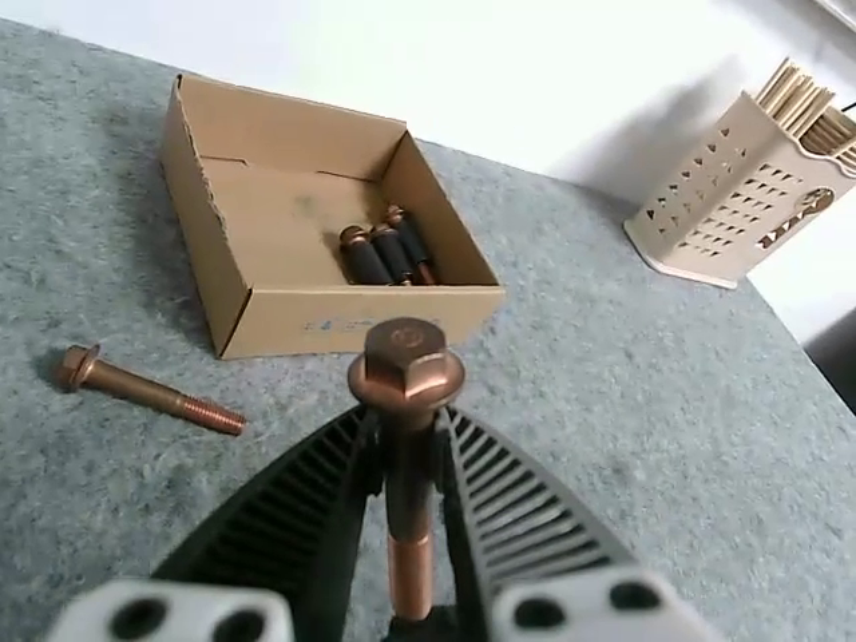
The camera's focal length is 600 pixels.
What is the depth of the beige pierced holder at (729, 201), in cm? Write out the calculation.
True size ≈ 15.9 cm
Edges: (675, 275), (798, 139)
Size in the image = √((798 − 675)² + (275 − 139)²) = 183 px
Distance from the camera = focal length × true size ÷ size in the image = 600 × 15.9 ÷ 183 = 52.1 cm
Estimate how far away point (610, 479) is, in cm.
35.9
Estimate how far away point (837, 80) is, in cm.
62.8
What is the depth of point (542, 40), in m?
0.49
